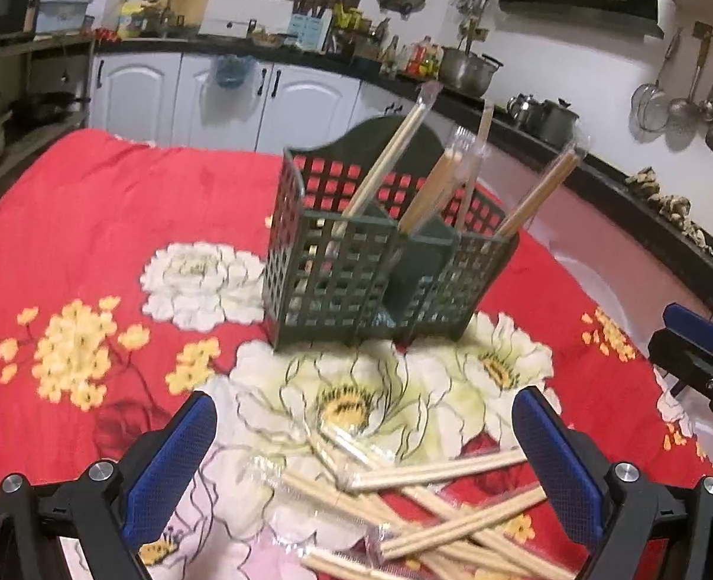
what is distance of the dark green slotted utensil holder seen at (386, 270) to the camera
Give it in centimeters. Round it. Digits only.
24
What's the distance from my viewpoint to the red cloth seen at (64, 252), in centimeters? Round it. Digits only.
25
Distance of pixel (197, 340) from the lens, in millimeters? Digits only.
234
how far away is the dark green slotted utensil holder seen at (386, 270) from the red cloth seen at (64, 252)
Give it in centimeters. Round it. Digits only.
28
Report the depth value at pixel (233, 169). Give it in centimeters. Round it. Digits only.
48
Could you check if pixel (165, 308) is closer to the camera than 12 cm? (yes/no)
No.
